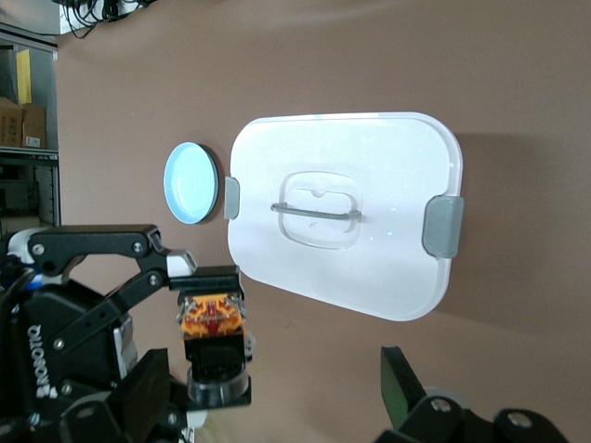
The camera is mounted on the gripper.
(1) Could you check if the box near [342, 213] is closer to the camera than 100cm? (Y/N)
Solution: Y
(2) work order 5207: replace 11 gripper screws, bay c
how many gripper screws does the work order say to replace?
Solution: 11 screws
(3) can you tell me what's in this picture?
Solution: a black robot arm reaches over a brown surface that holds a white lidded container with grey clips and a small light blue round dish, with some shelves and boxes off to the side.
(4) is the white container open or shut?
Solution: it's shut, with its lid on.
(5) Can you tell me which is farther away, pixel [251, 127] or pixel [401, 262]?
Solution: pixel [251, 127]
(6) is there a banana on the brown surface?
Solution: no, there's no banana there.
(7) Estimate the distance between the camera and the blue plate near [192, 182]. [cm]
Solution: 82.7
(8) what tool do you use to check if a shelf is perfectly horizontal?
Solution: a spirit level
